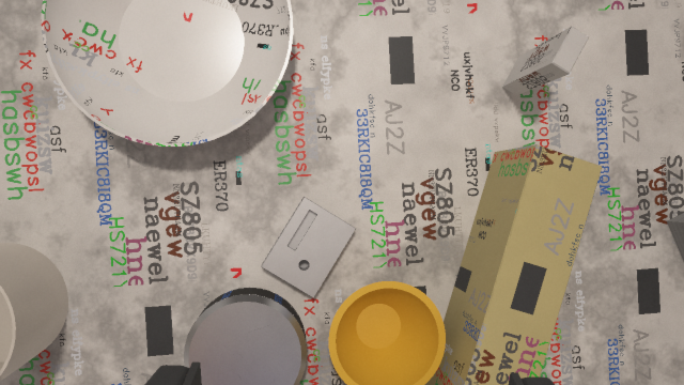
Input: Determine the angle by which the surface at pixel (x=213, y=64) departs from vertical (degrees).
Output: about 90 degrees
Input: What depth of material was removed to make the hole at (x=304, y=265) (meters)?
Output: about 0.013 meters
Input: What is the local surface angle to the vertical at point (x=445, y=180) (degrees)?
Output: about 90 degrees
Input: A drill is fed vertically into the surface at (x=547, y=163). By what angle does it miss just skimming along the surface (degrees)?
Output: about 90 degrees
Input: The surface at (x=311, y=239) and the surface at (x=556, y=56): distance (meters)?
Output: about 0.207 meters
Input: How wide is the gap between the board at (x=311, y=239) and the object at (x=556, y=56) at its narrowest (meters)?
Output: about 0.161 meters
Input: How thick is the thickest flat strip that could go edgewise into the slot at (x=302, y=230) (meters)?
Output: about 0.007 meters
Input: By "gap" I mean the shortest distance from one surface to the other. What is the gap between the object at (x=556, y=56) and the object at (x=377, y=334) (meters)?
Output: about 0.169 meters
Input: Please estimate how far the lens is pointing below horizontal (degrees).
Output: about 84 degrees
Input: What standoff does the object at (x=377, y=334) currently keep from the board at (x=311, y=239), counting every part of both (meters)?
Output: about 0.023 meters
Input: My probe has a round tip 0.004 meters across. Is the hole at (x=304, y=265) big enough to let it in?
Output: yes
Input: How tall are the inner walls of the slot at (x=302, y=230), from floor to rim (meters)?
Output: about 0.005 meters
